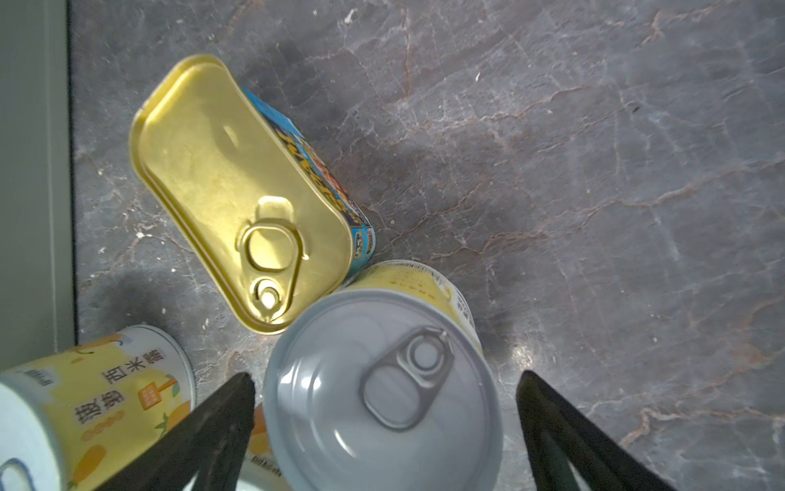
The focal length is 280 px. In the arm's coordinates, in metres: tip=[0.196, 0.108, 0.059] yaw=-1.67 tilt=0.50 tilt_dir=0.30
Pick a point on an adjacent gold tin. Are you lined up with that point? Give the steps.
Adjacent gold tin: pixel (238, 191)
Where the gripper would land: (382, 391)
Error right in the picture ≈ -0.056 m
Error up in the picture ≈ 0.066 m
Picture right, in the arm's axes = (cos(yaw), sin(yaw)) = (cos(-1.67), sin(-1.67)) = (-0.099, -0.995)
Picture up, in the arm's axes = (-sin(yaw), cos(yaw)) = (0.995, -0.099)
Move = error right * picture right + error up * picture up = -0.056 * (-0.099, -0.995) + 0.066 * (0.995, -0.099) = (0.071, 0.049) m
Target = tip + move = (0.196, 0.108) + (0.071, 0.049) = (0.267, 0.157) m
Distance to move = sqrt(0.071^2 + 0.049^2) = 0.086 m
Lined up (within 0.02 m)? 0.086 >= 0.02, so no
